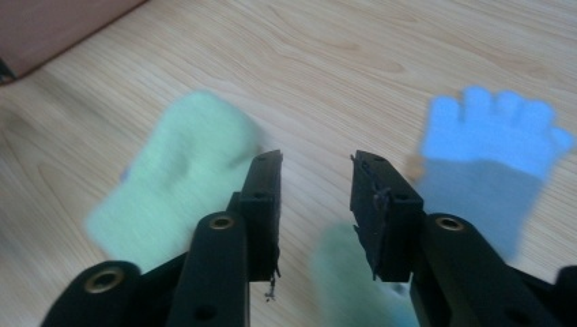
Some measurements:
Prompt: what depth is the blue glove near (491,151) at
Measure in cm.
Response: I'd say 18.2 centimeters.

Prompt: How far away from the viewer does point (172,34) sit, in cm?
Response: Depth: 25.8 centimeters.

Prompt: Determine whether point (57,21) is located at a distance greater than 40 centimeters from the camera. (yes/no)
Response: No.

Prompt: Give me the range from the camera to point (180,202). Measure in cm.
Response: Roughly 16.0 centimeters.

